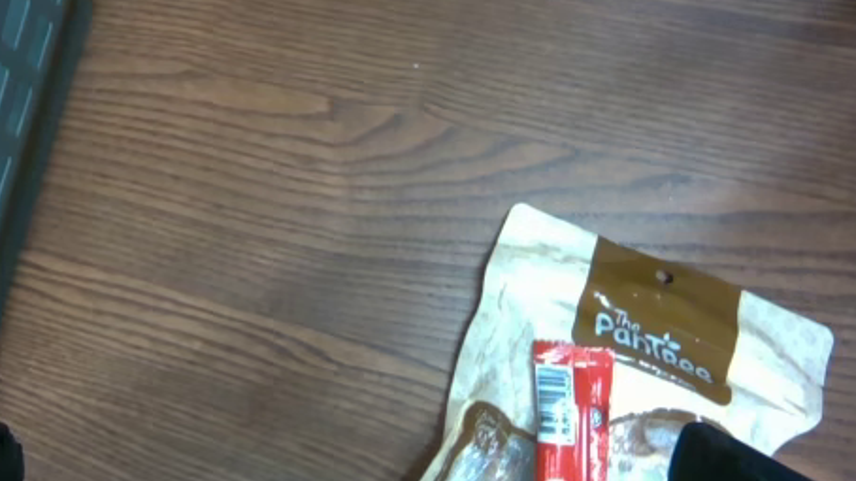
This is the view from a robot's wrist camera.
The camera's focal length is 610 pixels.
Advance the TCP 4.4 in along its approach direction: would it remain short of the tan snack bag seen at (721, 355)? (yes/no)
Yes.
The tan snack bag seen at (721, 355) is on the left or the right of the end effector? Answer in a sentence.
To reach the tan snack bag seen at (721, 355), the hand has to go right.
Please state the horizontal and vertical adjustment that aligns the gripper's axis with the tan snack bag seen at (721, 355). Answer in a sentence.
The sideways and vertical offset from the gripper's axis to the tan snack bag seen at (721, 355) is 6.7 in right and 3.6 in down.
